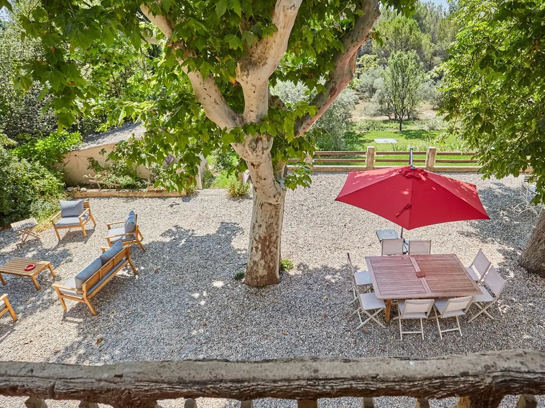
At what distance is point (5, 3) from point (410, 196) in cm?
539

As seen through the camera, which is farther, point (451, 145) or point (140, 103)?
point (451, 145)

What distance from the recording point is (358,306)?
241 inches

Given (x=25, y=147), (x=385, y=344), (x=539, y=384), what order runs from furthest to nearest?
(x=25, y=147)
(x=385, y=344)
(x=539, y=384)

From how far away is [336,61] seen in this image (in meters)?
5.11

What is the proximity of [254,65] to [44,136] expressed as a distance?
44.2 ft

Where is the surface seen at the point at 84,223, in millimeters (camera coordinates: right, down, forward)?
(-5237, 545, 9845)

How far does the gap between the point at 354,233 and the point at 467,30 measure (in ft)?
18.1

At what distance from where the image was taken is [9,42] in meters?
13.7

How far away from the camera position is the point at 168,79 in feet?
16.8

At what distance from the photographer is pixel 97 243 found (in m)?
9.34

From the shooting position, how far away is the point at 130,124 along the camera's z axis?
18384 millimetres

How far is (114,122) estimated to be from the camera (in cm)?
537

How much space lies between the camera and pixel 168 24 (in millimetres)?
3949

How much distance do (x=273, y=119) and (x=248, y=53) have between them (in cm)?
94

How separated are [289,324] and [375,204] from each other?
8.79 feet

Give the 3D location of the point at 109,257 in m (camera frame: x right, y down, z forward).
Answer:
(-3.32, 1.11, 7.15)

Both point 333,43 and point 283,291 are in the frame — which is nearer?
point 333,43

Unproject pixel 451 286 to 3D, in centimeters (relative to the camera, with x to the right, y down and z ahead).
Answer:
(314, 145, 536)

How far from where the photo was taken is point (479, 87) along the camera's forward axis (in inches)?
232

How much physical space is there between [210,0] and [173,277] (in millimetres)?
5848

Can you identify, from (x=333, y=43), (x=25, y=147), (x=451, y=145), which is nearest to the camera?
(x=333, y=43)

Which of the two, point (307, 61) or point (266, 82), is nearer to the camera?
point (266, 82)
